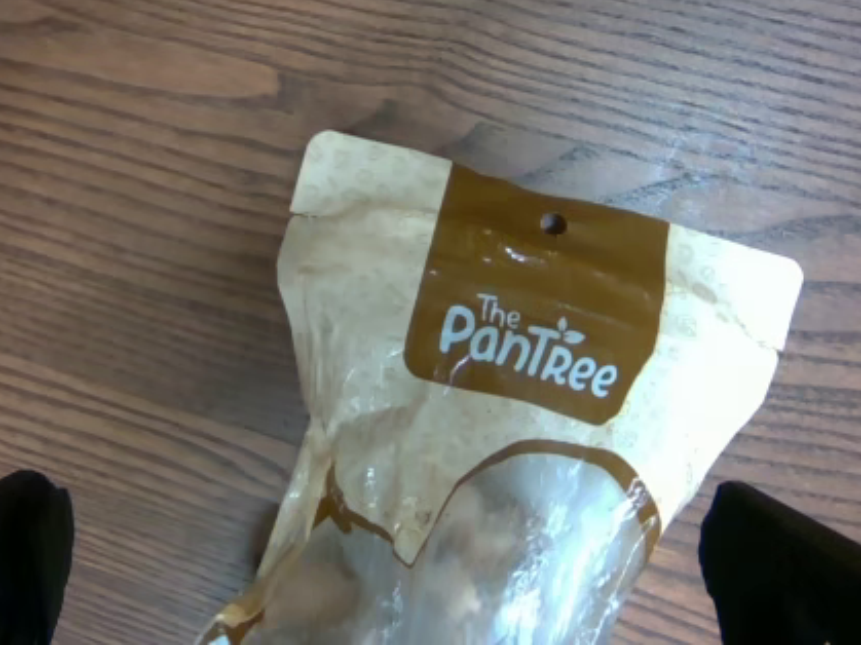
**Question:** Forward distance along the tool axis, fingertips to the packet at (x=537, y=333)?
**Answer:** About 8.8 cm

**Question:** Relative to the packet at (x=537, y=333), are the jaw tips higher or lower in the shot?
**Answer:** Lower

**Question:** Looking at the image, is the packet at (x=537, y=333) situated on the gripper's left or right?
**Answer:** Right

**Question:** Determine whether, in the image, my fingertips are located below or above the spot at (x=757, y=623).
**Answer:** Above

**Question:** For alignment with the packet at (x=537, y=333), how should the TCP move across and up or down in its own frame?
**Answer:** Right 4.4 cm, then down 2.3 cm

